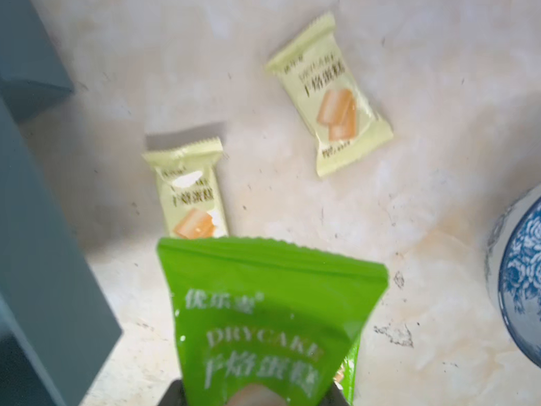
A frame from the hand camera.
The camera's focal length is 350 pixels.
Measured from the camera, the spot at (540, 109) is 24 cm away.
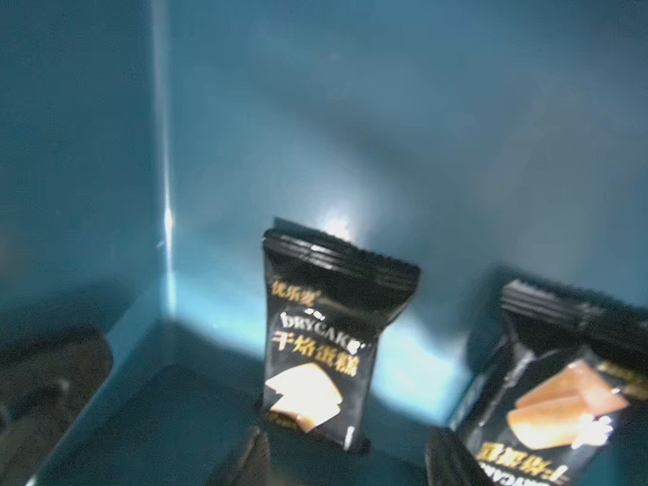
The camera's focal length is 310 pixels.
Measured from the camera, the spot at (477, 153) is 8 cm away.
